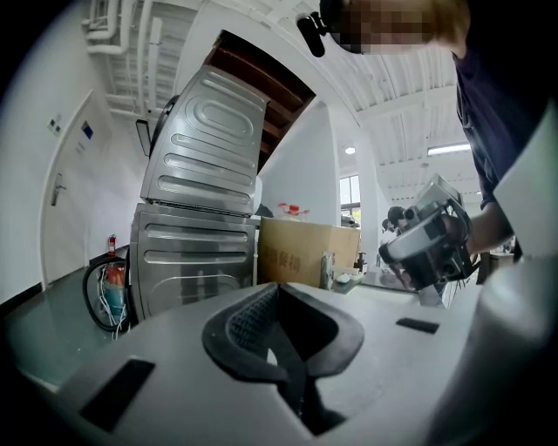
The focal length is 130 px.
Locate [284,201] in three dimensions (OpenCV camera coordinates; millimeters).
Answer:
(83, -257, 1677)

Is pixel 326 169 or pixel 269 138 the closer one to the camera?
pixel 326 169

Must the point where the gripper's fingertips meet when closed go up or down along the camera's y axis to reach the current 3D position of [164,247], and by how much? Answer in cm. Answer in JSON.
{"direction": "down", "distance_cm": 4.1}

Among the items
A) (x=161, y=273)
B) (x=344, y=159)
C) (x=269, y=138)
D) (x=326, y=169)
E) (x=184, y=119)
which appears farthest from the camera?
(x=344, y=159)

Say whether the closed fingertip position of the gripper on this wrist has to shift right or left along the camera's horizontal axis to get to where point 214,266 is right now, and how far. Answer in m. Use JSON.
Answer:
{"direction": "left", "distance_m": 0.275}

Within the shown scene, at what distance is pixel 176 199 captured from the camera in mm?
413

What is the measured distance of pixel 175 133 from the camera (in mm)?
389

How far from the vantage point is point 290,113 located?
1.458 metres

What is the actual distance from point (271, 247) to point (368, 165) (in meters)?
1.897

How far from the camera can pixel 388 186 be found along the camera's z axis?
389.4 cm

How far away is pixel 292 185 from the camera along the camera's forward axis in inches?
62.69

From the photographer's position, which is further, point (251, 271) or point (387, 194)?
point (387, 194)

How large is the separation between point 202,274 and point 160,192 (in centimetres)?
35.5

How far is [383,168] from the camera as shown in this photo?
2876mm

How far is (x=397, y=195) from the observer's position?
4388 mm

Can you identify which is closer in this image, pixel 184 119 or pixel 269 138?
pixel 184 119

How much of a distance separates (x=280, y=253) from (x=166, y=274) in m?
0.583

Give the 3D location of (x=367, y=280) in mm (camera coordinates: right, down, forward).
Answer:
(495, 330, 612)

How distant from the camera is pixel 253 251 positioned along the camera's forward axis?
62.8 centimetres

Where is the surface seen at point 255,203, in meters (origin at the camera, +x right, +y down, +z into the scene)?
(-0.121, -0.096, 0.678)

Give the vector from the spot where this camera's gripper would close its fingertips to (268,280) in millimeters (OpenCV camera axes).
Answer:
(-70, 343, 736)

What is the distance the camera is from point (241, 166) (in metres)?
0.595

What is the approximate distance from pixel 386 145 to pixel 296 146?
6.928 feet

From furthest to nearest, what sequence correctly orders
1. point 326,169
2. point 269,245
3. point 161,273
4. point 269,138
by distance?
point 269,138 → point 326,169 → point 269,245 → point 161,273

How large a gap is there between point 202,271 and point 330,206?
113.1 cm

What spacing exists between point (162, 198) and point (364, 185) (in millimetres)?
2176

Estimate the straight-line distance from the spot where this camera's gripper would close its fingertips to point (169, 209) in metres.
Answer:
0.503
